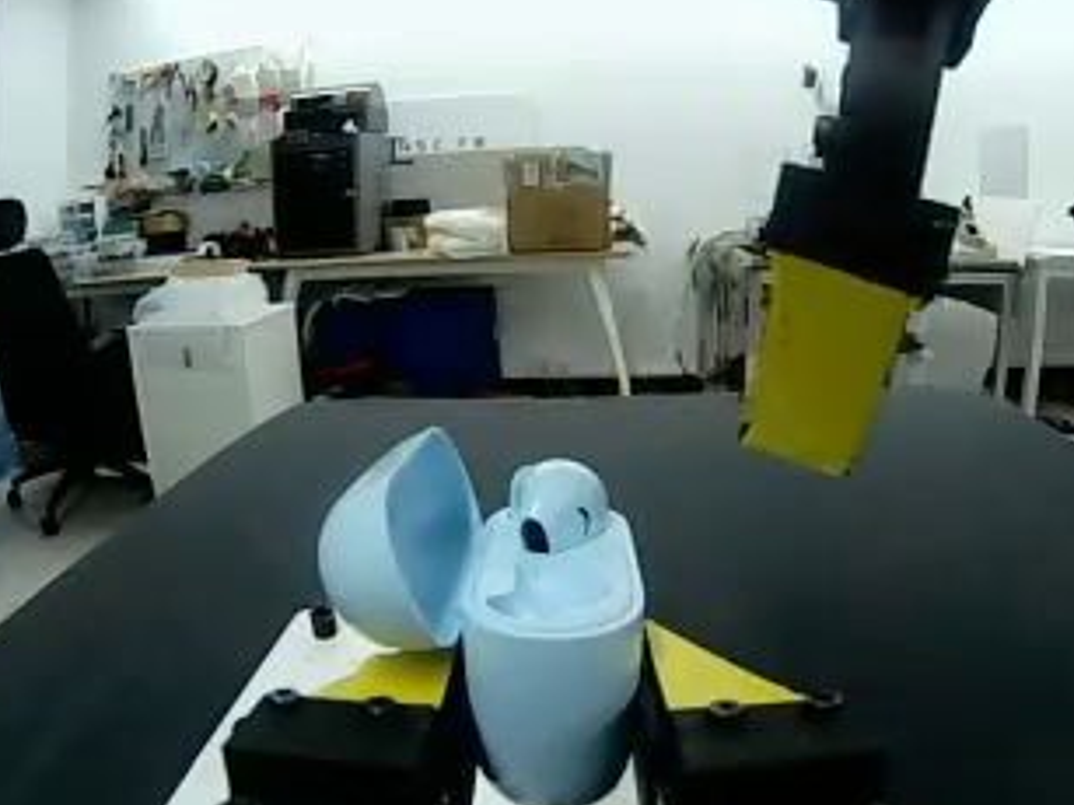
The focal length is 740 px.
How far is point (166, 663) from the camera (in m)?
0.27
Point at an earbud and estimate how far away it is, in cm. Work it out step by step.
Position in the image: (557, 502)
Opposite edges: (515, 518), (602, 489)
Size in the image = √((602 − 515)² + (518 − 489)²) = 92 px
Actual size ≈ 1.5 cm
Depth = focal length × actual size ÷ size in the image = 740 × 1.5 ÷ 92 = 12.1 cm
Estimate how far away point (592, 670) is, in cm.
8.6
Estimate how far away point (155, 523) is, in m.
0.42
